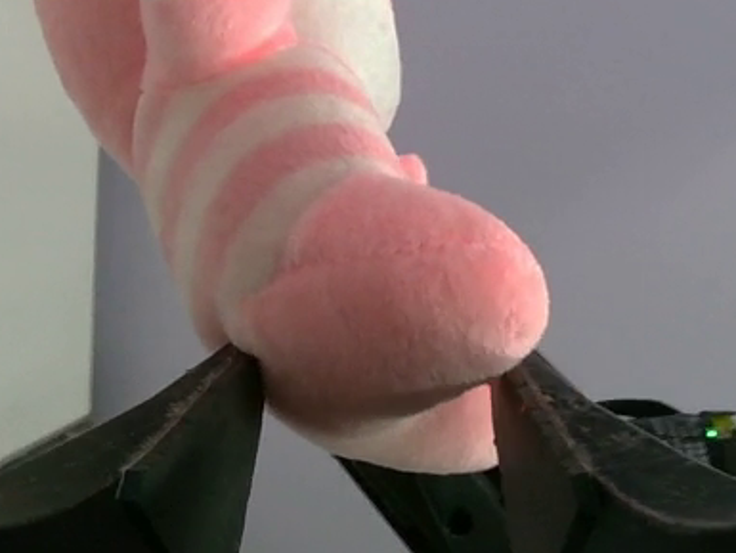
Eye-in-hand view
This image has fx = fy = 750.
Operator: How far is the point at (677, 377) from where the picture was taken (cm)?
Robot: That's 66.6 centimetres.
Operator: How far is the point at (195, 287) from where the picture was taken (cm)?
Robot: That's 14.2 centimetres.
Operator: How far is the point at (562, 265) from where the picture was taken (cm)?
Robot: That's 66.8 centimetres.
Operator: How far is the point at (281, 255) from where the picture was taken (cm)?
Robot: That's 12.3 centimetres.
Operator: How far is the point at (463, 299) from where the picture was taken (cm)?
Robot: That's 10.8 centimetres.
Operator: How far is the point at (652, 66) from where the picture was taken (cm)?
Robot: That's 64.4 centimetres.
